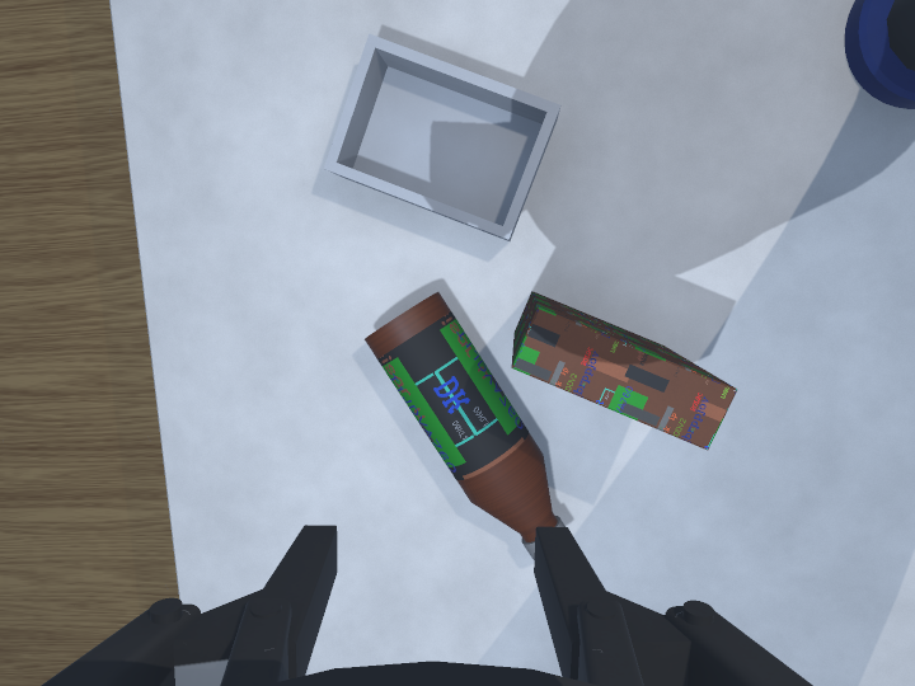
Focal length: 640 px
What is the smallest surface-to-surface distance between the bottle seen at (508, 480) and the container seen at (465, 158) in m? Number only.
0.046
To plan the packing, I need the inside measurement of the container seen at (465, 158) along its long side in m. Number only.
0.109
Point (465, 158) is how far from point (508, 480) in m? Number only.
0.209
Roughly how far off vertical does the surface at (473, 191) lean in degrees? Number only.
90
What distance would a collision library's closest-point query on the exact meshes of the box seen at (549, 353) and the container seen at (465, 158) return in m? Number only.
0.036
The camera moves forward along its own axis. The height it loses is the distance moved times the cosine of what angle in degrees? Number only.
9
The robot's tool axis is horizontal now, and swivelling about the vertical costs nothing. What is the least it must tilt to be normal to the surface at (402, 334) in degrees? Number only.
89
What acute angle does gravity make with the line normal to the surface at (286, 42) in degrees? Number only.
0
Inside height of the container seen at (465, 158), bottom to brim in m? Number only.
0.037
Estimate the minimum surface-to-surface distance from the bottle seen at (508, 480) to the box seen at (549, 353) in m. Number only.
0.025
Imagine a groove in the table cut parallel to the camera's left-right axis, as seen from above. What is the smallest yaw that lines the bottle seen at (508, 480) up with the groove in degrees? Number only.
57
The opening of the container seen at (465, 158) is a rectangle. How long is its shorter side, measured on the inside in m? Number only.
0.071
